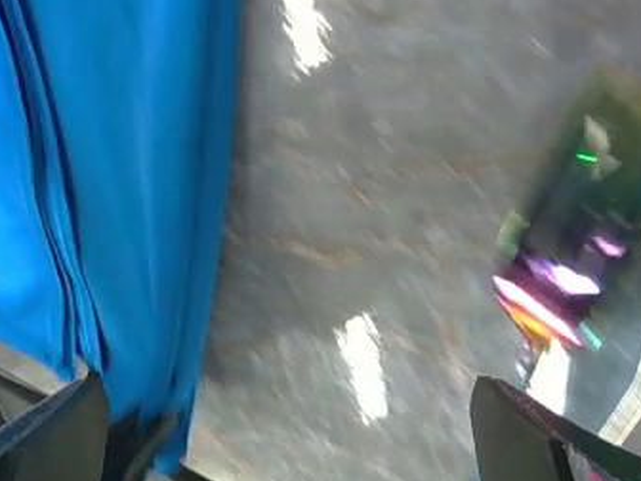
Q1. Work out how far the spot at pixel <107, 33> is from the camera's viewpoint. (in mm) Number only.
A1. 205

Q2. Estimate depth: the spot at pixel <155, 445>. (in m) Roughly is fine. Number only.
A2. 0.27

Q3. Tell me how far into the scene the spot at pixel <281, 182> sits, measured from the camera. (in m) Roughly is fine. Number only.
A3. 0.21

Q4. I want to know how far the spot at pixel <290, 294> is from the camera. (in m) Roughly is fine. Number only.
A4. 0.24

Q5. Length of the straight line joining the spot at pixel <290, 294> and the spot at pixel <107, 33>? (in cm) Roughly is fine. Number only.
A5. 9

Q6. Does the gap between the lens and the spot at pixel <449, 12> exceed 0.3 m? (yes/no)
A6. No.

